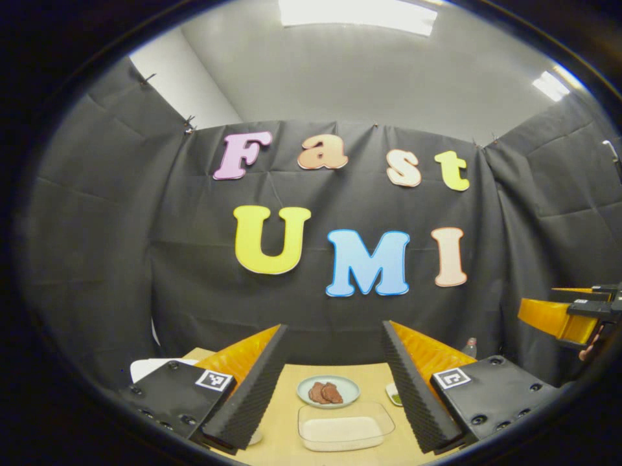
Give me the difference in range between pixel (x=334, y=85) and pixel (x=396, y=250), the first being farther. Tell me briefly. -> 85.0 cm more distance.
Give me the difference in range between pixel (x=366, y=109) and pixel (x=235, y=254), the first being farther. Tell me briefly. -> 105.8 cm more distance.
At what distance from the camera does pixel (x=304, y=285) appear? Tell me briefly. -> Maybe 84.0 cm.
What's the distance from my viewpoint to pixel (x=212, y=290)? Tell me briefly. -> Pixel (x=212, y=290) sits about 84.1 cm away.
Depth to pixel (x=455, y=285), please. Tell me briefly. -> It's roughly 75.7 cm from the lens.
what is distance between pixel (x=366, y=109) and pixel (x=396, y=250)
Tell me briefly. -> Roughly 206.8 cm in a straight line.
